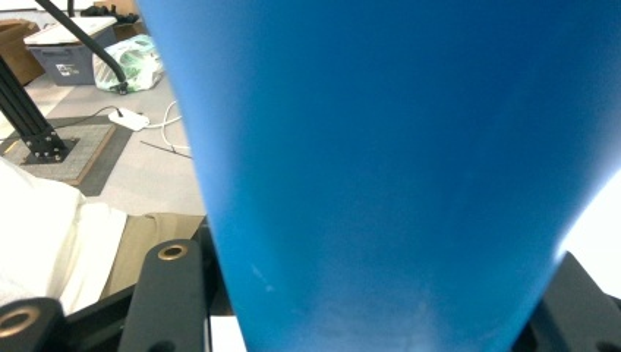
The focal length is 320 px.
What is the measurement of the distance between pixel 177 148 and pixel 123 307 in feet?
4.87

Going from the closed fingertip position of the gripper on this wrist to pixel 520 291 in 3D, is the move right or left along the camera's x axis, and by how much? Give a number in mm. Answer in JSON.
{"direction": "right", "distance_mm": 31}

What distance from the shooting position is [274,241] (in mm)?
56

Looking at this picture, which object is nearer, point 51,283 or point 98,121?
point 51,283

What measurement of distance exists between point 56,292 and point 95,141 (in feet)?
4.60

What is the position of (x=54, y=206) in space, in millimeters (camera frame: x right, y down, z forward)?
(-259, 31, 321)

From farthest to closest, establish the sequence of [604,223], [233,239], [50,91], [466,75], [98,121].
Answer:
[50,91] > [98,121] > [604,223] > [233,239] > [466,75]

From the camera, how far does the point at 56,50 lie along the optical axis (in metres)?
1.77

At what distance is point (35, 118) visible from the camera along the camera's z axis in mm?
1290

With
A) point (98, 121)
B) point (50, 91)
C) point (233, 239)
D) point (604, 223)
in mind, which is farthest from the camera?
point (50, 91)

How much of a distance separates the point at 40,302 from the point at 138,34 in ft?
8.47

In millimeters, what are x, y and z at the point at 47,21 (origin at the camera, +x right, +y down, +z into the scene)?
(-1780, -1043, 2145)

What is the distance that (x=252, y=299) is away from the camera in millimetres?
68

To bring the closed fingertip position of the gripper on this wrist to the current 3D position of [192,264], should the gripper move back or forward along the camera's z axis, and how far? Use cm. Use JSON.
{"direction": "back", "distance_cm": 3.8}

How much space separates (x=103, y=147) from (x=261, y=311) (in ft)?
5.46

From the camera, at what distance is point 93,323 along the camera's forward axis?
0.227ft

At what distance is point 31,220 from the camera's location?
0.29 m

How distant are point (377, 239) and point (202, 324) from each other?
0.04m

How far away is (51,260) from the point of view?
29.9 cm

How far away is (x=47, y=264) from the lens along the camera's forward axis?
0.962 ft

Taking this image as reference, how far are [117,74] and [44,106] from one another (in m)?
0.43

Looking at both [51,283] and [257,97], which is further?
[51,283]

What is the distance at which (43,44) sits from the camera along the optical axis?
5.761 ft

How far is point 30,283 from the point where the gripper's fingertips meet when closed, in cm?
30.8

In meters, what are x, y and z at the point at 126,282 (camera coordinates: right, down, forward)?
(-0.208, 0.121, 0.358)

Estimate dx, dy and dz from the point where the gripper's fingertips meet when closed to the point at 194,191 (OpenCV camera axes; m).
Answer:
(-0.463, 0.056, 1.132)

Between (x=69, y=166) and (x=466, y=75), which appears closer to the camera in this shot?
(x=466, y=75)
